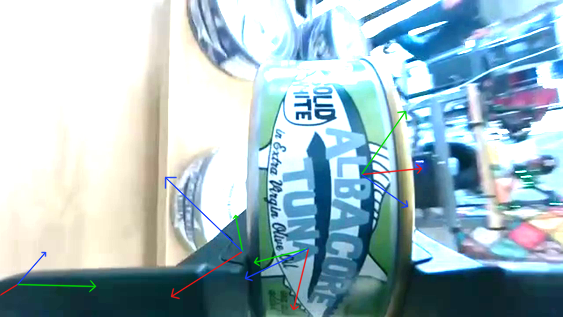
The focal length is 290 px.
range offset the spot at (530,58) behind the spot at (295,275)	270.8cm
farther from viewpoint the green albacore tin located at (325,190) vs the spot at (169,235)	the spot at (169,235)
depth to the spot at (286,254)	6.5cm
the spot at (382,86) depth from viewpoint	7.1cm
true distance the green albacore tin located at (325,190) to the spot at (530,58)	373.2cm
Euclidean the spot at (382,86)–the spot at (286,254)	4.7cm
